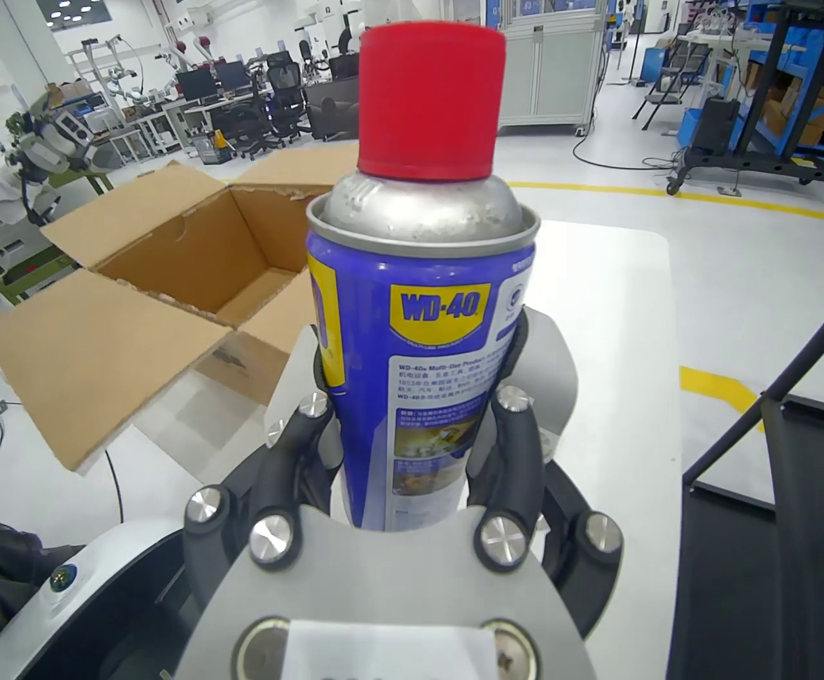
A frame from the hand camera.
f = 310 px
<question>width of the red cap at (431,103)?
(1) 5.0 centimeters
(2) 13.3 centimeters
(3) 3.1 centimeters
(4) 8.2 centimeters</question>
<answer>3</answer>
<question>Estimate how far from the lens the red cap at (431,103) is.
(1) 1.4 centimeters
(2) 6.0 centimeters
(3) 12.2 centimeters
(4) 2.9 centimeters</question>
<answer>2</answer>
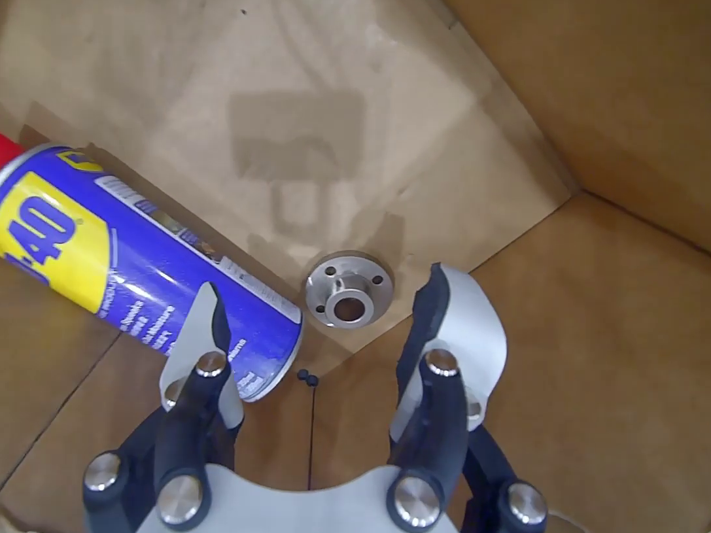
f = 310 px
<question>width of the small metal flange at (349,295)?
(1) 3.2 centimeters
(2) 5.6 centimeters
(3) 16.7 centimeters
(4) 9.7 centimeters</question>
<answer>2</answer>
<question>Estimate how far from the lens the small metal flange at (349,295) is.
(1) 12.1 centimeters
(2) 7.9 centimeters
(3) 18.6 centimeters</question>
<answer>3</answer>
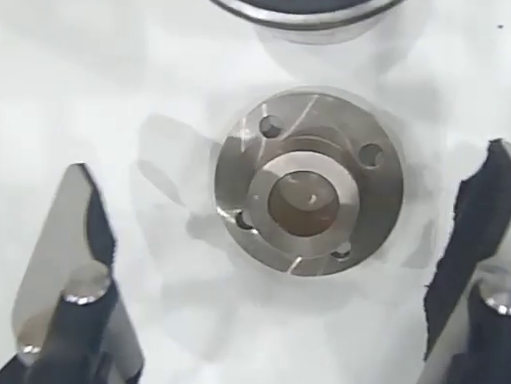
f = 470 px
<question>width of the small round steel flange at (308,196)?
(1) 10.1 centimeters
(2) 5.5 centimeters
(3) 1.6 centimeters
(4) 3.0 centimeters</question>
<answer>2</answer>
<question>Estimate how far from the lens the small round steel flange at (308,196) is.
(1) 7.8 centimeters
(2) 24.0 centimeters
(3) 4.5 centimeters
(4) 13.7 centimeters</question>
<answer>4</answer>
